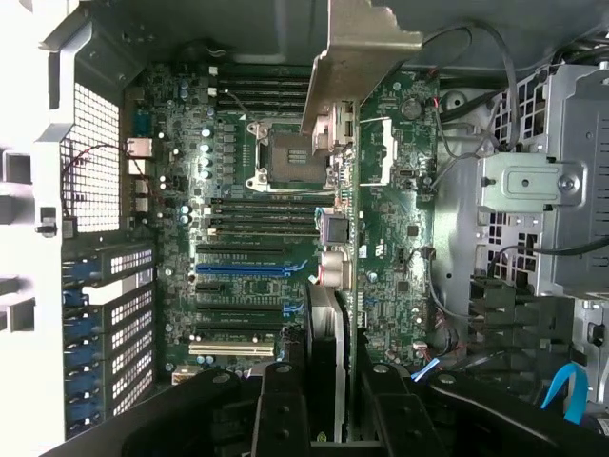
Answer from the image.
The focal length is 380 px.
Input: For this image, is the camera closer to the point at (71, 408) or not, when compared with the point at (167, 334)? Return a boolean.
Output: True
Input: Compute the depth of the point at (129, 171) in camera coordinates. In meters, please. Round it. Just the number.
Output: 0.35
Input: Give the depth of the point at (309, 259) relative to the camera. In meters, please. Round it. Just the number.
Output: 0.39
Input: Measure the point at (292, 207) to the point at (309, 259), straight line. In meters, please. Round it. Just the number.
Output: 0.06
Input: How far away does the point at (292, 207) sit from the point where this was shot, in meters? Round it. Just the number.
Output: 0.38
